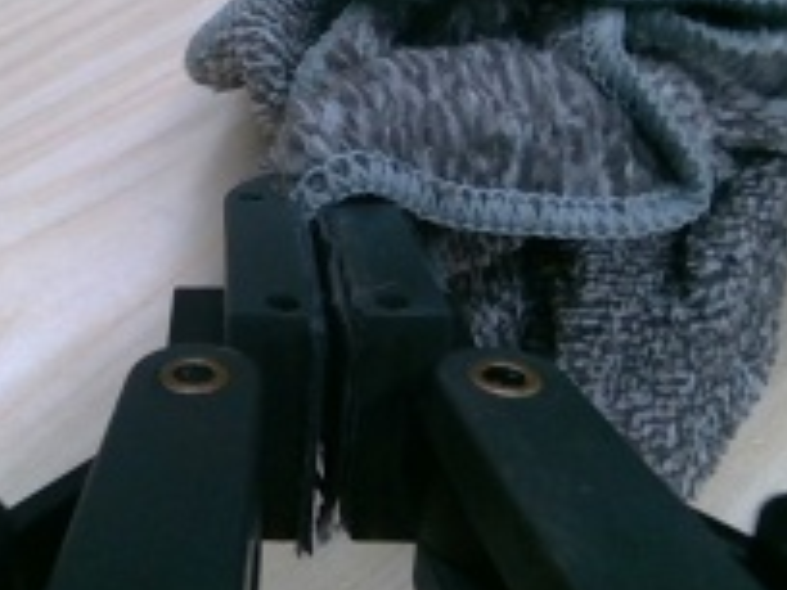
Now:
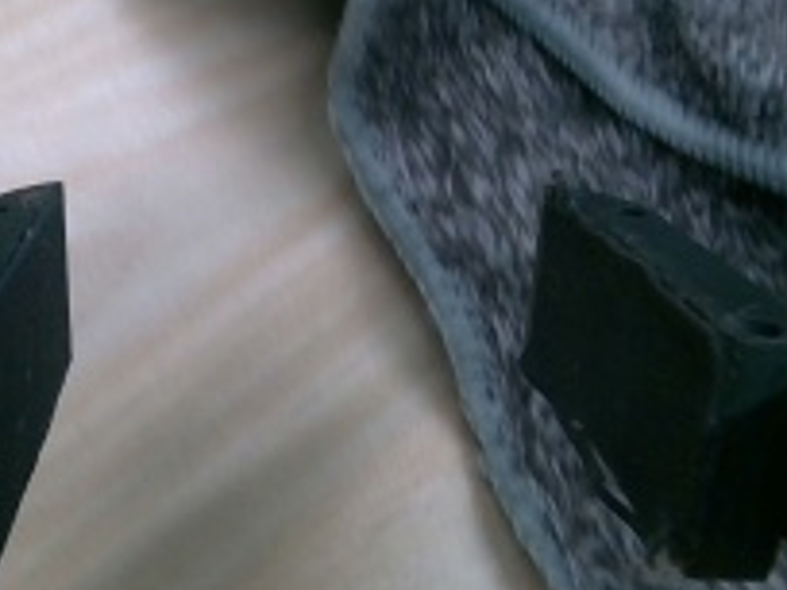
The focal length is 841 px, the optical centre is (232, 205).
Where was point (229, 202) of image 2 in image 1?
[89, 280]
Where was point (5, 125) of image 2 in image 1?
out of view
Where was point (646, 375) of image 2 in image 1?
on the gripper
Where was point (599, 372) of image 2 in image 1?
on the gripper
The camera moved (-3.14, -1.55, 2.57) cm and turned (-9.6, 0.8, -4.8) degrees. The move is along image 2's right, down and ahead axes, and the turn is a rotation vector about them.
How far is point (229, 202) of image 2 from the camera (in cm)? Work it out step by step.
Match in image 1: (89, 280)
Lens distortion: small
Corrected for the turn = (89, 280) rotated by (9.6, -0.8, 4.8) degrees = (77, 126)
Parallax in x = 77 − 229 = -152 px
Pixels from centre = 77 − 232 = -155 px
Depth = (focal length × move right − pixels from centre × move ahead) ÷ parallax = (841 × (-3.14) − (-155) × 2.57) ÷ (-152) = (-2640.74 − (-398.35)) ÷ (-152) = -2242.39 ÷ (-152) = 14.8 cm
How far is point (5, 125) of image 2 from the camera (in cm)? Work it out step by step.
Match in image 1: out of view, so can't triangulate
Depth by eye ≈ 14.9 cm
